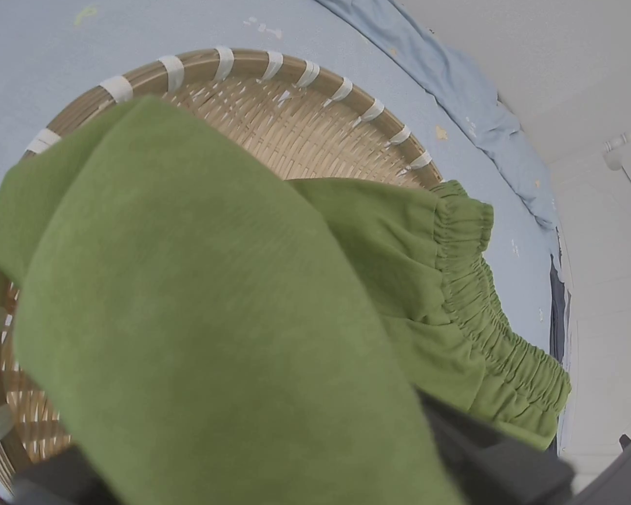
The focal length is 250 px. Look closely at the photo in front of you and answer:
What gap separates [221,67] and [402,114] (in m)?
0.32

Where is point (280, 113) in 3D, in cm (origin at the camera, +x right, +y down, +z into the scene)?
(-2.1, -8.8, 14.6)

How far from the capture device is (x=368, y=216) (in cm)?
13.5

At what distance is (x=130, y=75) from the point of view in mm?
68

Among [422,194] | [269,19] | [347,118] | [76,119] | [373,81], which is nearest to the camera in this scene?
[76,119]

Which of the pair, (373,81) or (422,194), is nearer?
(422,194)

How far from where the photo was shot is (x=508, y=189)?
0.58 meters

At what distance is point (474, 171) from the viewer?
448 millimetres

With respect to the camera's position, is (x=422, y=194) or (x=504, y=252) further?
(x=504, y=252)

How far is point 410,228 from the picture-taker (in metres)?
0.13

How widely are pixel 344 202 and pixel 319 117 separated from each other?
66mm

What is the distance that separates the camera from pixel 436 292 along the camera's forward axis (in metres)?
0.13

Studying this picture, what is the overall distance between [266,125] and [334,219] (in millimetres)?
74

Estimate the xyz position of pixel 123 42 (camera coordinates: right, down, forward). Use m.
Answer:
(-0.169, -0.193, 0.147)

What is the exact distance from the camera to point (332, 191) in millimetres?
142

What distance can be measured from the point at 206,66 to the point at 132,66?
0.452ft

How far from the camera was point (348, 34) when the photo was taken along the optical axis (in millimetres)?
347

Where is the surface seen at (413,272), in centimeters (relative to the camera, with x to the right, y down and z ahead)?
(5.2, 1.1, 13.0)

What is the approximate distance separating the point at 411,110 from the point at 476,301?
348mm

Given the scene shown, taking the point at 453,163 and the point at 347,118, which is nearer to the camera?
the point at 347,118

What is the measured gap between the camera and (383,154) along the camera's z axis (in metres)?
0.18

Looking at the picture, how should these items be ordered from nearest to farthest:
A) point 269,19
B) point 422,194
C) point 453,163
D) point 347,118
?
point 422,194
point 347,118
point 269,19
point 453,163
